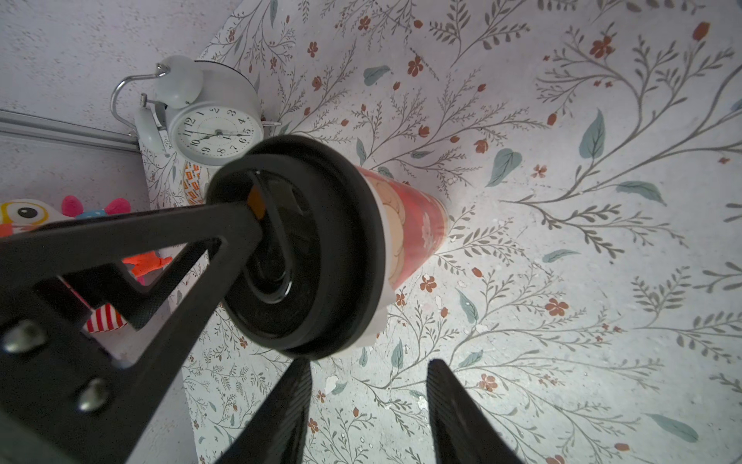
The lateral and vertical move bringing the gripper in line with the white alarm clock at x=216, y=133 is 19.0cm left and 4.1cm up.
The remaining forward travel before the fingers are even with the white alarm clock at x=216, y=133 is 27.0cm.
